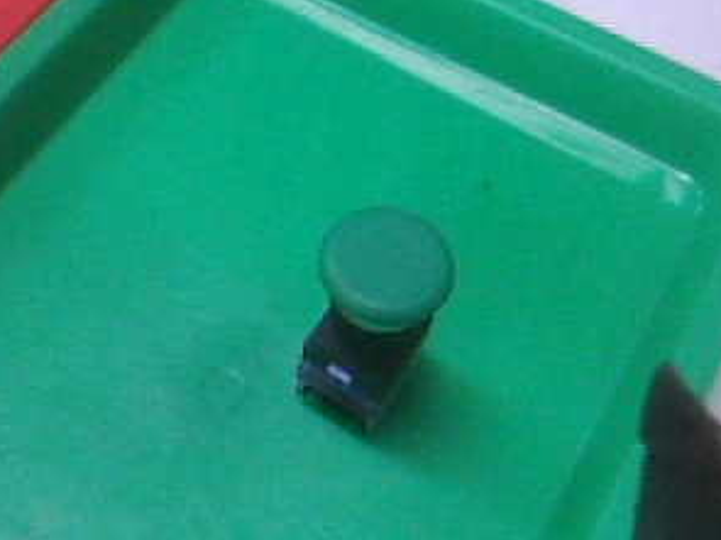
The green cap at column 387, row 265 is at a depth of 33 cm.
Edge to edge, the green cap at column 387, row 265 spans 4 cm.
